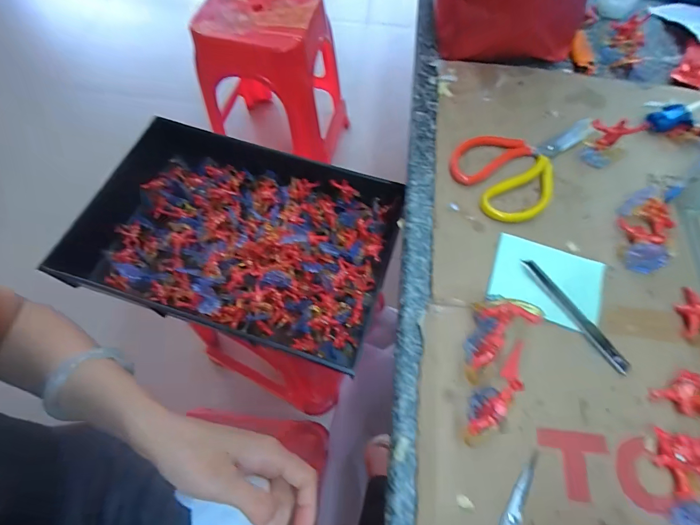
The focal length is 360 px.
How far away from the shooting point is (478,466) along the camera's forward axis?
0.898 feet

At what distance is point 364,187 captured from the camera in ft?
2.045

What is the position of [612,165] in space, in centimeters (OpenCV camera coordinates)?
(30.3, -11.2, 40.5)

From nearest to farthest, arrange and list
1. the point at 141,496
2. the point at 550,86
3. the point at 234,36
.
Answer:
1. the point at 141,496
2. the point at 550,86
3. the point at 234,36

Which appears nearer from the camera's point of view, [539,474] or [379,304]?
[539,474]

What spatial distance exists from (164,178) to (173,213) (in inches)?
2.81

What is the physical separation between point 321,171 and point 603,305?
0.463m

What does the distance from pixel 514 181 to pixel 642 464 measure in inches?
10.89

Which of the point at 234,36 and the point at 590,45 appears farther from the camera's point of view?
the point at 234,36

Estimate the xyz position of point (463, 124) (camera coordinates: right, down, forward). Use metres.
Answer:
(0.136, -0.165, 0.428)

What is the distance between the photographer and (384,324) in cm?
105.0

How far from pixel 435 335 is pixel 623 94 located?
408 millimetres

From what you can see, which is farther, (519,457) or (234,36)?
(234,36)

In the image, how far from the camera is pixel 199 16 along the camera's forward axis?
103.4 centimetres

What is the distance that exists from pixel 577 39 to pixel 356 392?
2.928 ft

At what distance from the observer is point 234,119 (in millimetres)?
1587

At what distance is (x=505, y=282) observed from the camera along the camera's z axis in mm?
327

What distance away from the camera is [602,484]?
0.270 meters

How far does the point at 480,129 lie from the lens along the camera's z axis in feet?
1.404

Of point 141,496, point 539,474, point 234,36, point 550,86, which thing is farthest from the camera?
point 234,36

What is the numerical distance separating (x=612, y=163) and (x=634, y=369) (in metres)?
0.238

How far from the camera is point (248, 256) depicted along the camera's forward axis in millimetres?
596

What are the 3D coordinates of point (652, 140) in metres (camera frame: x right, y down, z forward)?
(0.359, -0.145, 0.416)
